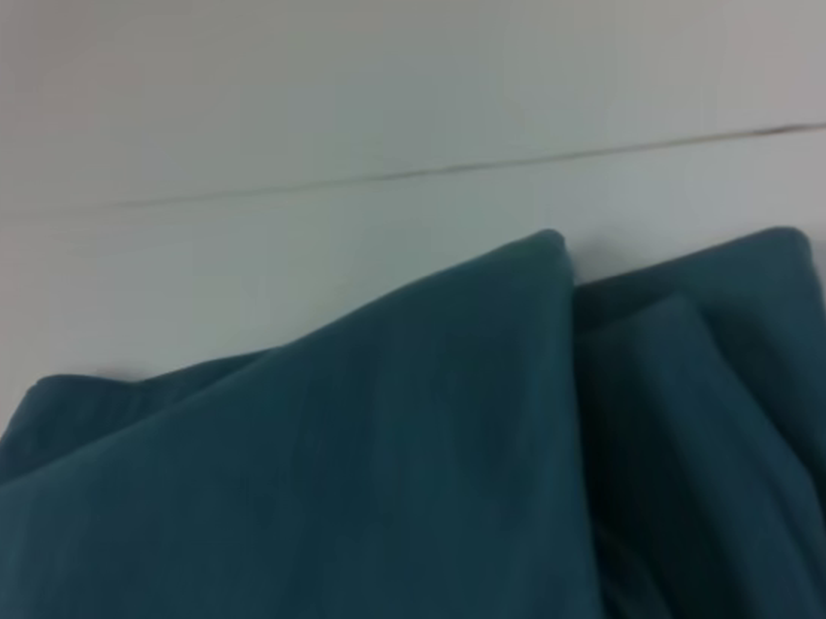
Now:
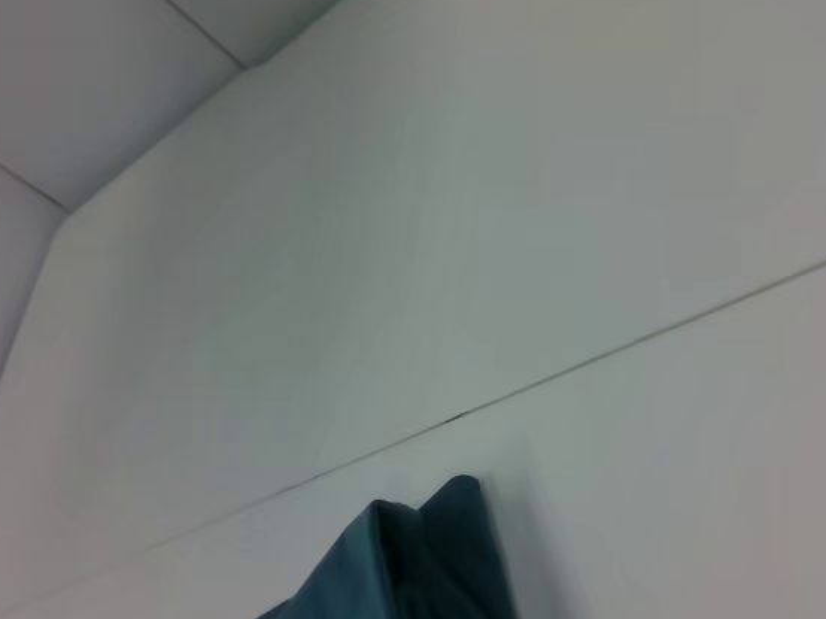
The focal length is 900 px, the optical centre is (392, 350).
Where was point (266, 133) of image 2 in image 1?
out of view
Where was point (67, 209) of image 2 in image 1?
out of view
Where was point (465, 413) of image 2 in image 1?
[799, 126]
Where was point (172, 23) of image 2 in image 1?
out of view
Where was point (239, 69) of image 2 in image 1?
out of view
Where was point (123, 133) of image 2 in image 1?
out of view
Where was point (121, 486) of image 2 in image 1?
[81, 102]
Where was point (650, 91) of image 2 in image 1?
out of view
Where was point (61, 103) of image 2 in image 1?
out of view
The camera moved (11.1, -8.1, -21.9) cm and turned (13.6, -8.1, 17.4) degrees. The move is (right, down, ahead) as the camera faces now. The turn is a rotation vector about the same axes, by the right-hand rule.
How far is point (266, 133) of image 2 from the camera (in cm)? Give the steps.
Match in image 1: out of view, so can't triangulate
Estimated depth ≈ 93.3 cm
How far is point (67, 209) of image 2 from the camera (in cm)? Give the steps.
Match in image 1: out of view, so can't triangulate
Estimated depth ≈ 131.7 cm
